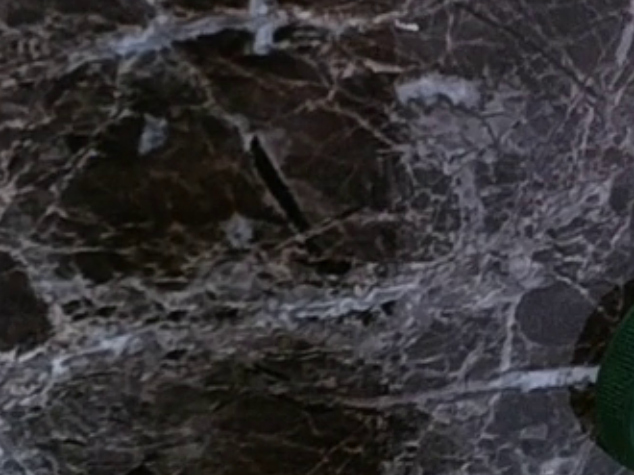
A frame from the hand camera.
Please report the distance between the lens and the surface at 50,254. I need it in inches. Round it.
4 inches
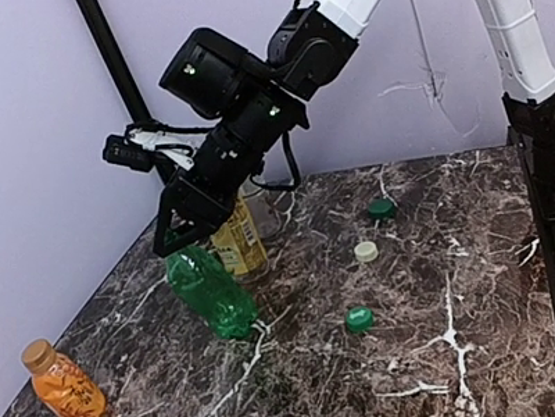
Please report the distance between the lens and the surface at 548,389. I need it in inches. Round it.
14 inches
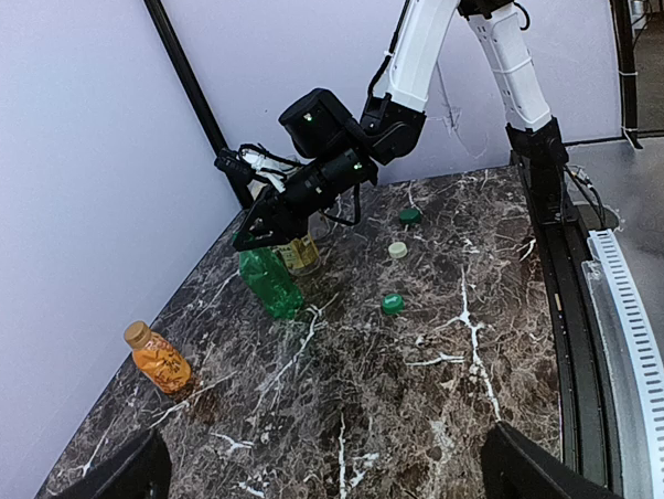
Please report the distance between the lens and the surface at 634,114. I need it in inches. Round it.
24 inches
